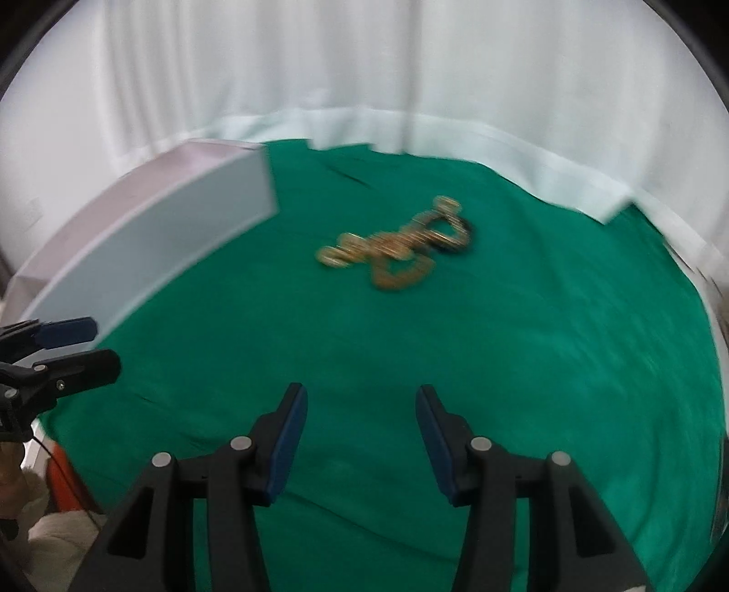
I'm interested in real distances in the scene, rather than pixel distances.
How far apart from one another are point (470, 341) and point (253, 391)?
173 millimetres

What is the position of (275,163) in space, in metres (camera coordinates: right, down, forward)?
(-0.166, -0.297, 0.476)

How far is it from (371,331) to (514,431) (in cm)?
13.5

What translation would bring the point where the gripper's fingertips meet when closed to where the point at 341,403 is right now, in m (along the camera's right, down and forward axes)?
(-0.013, 0.025, 0.055)

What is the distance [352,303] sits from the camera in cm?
24.2

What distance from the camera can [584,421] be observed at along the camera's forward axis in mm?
155

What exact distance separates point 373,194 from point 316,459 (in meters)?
0.34

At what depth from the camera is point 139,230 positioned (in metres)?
0.22

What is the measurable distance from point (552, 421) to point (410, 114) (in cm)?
51.8

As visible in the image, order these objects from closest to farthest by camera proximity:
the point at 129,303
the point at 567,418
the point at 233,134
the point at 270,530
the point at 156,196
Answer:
the point at 270,530, the point at 567,418, the point at 156,196, the point at 129,303, the point at 233,134

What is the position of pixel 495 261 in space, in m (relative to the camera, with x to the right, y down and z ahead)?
(0.146, -0.056, 0.271)

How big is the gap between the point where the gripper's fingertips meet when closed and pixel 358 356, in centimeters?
7.9

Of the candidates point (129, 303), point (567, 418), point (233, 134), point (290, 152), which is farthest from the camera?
point (233, 134)

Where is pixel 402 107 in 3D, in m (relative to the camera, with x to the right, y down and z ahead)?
(0.078, -0.379, 0.406)

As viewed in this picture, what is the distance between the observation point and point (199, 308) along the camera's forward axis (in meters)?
0.25

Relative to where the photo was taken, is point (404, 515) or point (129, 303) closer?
point (404, 515)

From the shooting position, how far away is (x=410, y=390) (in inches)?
7.42

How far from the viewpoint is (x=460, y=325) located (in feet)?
0.73

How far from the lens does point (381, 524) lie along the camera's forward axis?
0.13 metres

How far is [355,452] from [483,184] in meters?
0.42

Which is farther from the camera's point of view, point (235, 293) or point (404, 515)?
point (235, 293)

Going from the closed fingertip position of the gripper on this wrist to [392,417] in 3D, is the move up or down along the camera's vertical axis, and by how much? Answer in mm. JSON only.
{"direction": "down", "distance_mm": 32}

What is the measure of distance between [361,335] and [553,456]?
0.17 m

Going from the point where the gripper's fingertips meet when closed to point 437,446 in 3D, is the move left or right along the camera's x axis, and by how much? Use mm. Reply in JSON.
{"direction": "right", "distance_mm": 24}

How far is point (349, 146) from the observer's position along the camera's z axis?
512 millimetres

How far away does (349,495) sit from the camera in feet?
0.47

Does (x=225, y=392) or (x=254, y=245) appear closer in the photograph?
(x=225, y=392)
